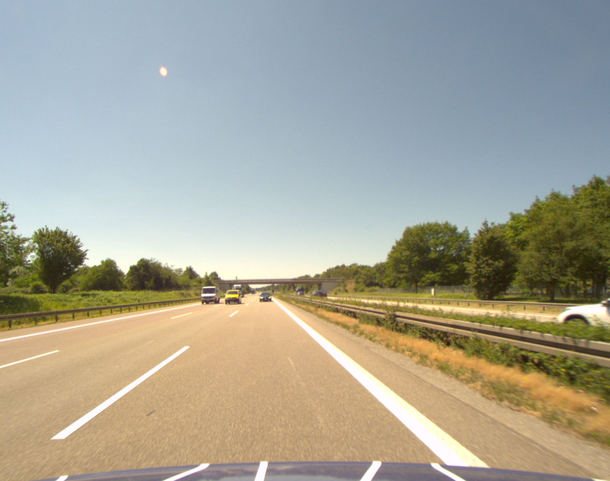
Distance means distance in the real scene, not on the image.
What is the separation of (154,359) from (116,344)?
3866 mm

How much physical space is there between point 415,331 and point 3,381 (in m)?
9.78

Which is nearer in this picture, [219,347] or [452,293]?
[219,347]

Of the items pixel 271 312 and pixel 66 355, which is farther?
pixel 271 312

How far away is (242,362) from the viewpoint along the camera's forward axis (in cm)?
737

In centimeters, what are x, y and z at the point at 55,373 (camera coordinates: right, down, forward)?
(-544, 286, 628)

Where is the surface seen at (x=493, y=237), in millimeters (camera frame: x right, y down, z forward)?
(20353, 80, 40124)

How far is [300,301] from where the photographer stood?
1472 inches

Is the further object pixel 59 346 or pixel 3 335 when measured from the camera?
pixel 3 335

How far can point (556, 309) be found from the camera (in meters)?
31.8

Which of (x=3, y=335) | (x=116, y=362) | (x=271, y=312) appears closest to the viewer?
(x=116, y=362)

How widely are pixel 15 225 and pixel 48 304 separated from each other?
21.6 feet

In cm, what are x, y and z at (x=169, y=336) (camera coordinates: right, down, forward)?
(-529, 372, 1206)

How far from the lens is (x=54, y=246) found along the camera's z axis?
3182cm

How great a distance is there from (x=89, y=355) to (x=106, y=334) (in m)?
5.20

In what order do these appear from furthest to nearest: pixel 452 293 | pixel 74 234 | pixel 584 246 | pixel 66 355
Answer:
pixel 452 293, pixel 74 234, pixel 584 246, pixel 66 355

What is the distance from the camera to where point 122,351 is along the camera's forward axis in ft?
29.0

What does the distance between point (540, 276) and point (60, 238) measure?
47.6 metres

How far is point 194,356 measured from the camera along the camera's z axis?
8.09m

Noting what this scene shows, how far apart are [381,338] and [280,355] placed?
3.64m

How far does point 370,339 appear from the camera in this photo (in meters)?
10.4

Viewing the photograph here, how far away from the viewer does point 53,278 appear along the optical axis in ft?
105

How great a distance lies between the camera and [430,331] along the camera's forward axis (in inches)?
332
